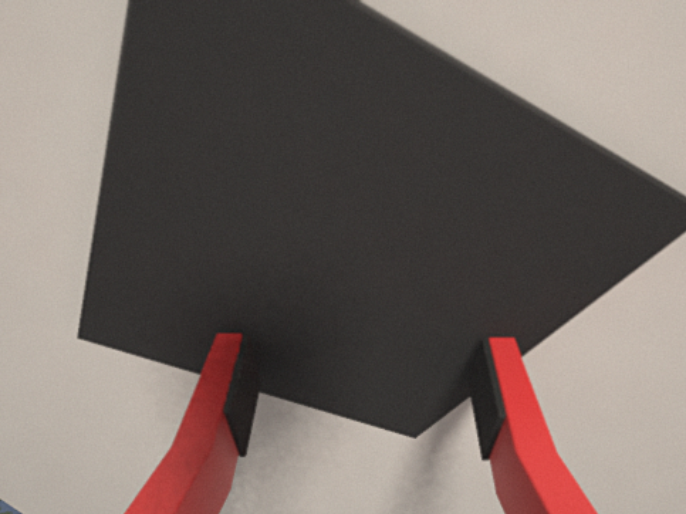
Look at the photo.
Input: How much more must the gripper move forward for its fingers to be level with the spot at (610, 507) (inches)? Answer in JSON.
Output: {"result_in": 0.2}
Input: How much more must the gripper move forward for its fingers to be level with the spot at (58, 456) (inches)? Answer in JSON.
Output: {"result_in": 0.4}
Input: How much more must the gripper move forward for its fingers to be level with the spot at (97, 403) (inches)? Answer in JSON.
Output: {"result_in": 0.3}
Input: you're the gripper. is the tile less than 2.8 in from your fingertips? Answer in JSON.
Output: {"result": true}
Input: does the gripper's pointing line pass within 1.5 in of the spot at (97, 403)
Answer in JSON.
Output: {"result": false}
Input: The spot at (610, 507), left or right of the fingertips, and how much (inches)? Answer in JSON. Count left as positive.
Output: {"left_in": -3.8}
